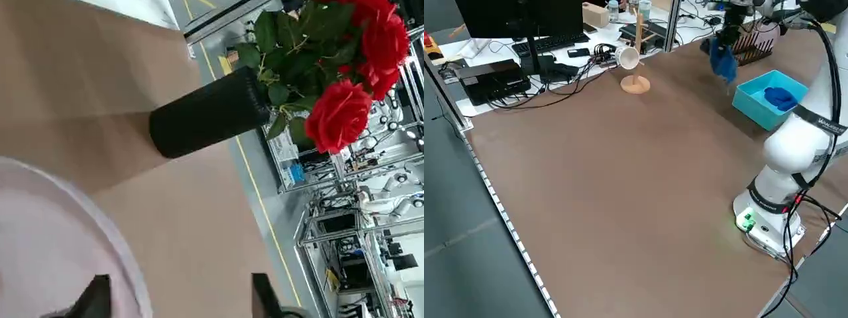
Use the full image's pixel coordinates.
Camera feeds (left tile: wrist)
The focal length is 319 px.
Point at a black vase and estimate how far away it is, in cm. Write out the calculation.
Location: (209, 113)
Endpoints: (154, 144), (266, 89)
Size in pixels = sqrt((266 - 154)**2 + (144 - 89)**2) = 125 px
Real size ~ 20.6 cm
Distance from the camera = focal length * real size / size in pixels = 319 * 20.6 / 125 = 52.6 cm
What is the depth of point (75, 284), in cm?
19.3
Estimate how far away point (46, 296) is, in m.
0.207
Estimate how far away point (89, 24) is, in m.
0.492
